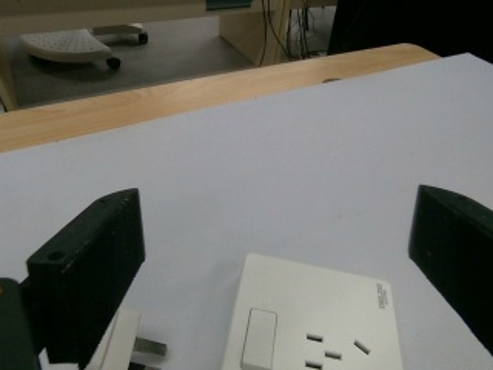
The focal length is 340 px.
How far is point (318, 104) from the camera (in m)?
0.371
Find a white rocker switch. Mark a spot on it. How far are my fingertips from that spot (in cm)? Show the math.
Where the fingertips would meet: at (270, 207), depth ≈ 11.4 cm
White rocker switch: at (259, 341), depth ≈ 16.0 cm
Forward = object depth − fingertip depth = 16.0 − 11.4 = 4.6 cm
Right of the fingertips ≈ -0.1 cm
Down from the fingertips ≈ 6.7 cm
Total distance = √(forward² + right² + down²) = √(4.6² + (-0.1)² + 6.7²) = 8.1 cm
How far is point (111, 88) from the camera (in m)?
1.541
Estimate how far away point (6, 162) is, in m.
0.264
